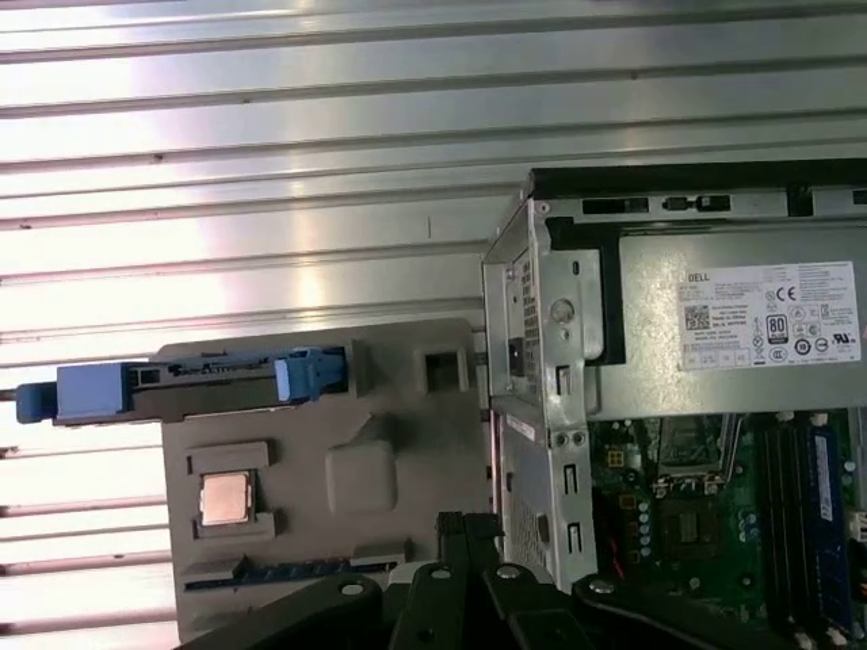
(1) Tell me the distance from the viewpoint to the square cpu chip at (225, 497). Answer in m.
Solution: Roughly 0.354 m
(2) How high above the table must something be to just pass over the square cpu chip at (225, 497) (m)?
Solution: Roughly 0.020 m
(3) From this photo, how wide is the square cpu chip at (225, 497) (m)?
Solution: Roughly 0.034 m
